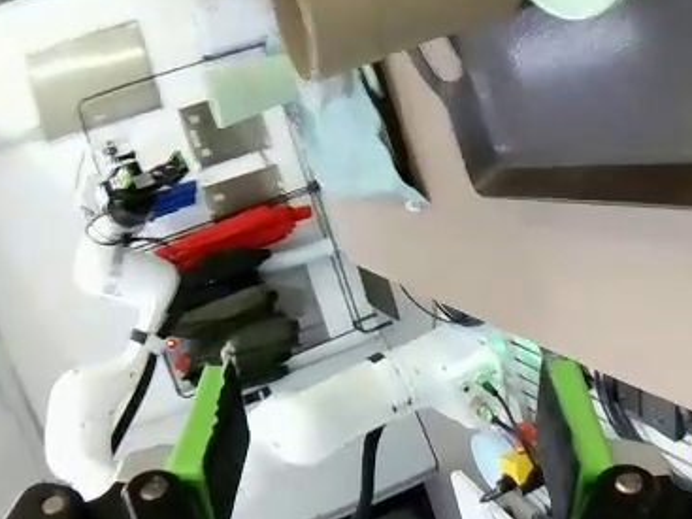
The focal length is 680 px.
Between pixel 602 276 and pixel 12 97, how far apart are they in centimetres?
436.1

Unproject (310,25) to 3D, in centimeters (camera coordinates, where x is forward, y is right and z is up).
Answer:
(37.7, -2.1, 13.4)

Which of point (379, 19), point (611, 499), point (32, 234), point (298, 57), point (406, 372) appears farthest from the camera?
point (32, 234)

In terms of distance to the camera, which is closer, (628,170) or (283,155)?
(628,170)

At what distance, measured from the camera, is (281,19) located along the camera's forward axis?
0.452m

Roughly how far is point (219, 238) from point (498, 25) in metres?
3.891

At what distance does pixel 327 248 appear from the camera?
4593mm

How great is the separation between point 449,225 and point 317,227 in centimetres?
387.0

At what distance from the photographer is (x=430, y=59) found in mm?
618

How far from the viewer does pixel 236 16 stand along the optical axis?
4276 millimetres

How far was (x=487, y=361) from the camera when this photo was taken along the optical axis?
107.8 cm

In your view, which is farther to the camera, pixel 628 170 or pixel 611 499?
pixel 628 170

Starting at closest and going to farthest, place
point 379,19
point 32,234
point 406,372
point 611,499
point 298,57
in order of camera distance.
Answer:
point 611,499
point 379,19
point 298,57
point 406,372
point 32,234

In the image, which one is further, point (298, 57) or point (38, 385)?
point (38, 385)

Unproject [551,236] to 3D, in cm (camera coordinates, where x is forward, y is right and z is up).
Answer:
(53.1, 16.4, 1.7)

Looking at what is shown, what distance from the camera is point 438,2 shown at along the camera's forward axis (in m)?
0.407

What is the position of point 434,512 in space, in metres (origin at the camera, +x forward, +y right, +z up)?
(5.111, 0.674, -1.994)

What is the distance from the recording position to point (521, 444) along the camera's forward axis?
3.344 feet

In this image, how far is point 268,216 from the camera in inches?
173.03

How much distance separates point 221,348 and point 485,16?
3.956 meters

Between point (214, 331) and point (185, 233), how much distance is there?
64.4 cm

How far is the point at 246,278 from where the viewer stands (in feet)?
14.341

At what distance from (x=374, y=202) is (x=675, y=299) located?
589mm
